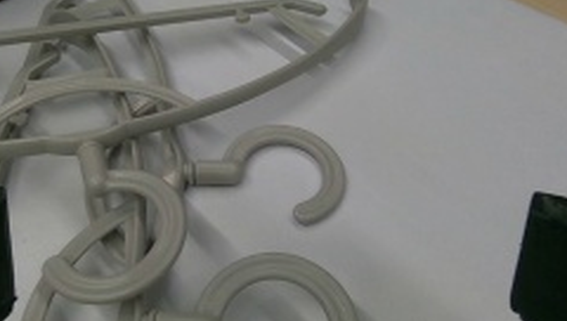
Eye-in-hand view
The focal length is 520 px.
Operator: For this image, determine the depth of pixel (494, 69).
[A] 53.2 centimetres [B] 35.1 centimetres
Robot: B
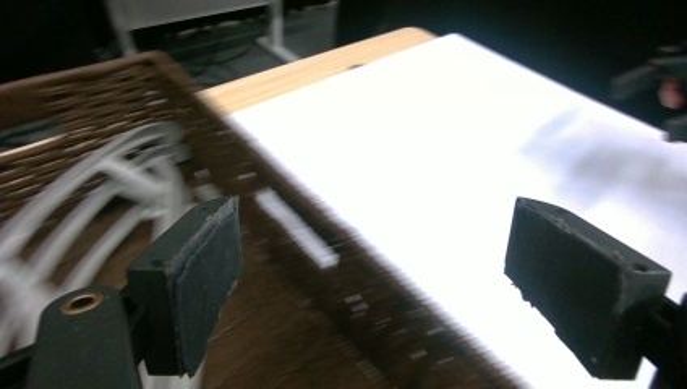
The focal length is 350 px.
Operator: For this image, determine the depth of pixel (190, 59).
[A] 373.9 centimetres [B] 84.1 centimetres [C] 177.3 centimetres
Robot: C
